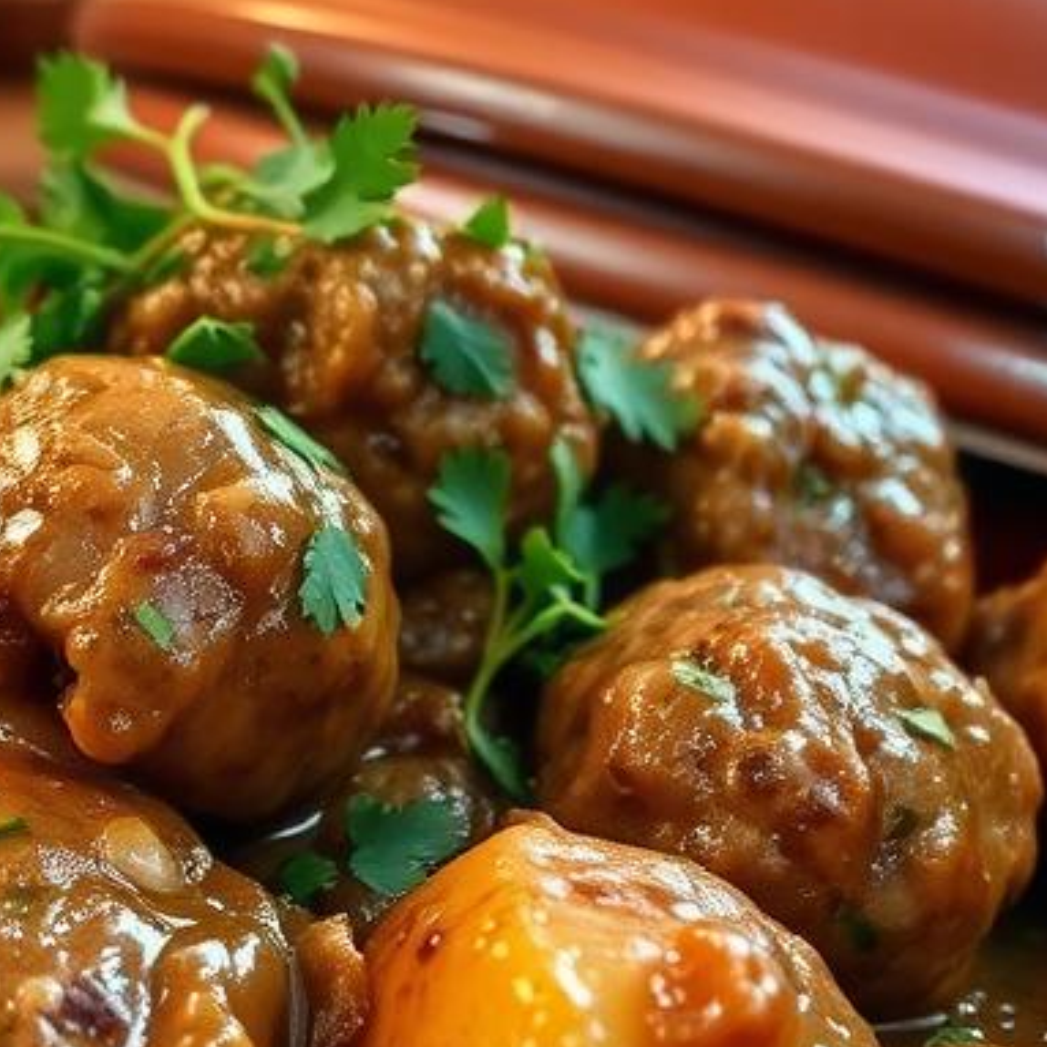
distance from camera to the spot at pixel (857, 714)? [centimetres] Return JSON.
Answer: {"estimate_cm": 37.2}
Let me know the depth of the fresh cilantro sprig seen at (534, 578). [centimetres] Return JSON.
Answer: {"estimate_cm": 39.8}
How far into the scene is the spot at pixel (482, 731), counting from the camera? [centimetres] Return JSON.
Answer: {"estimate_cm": 39.7}
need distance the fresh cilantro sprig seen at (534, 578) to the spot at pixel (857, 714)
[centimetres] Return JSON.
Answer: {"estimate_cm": 3.9}
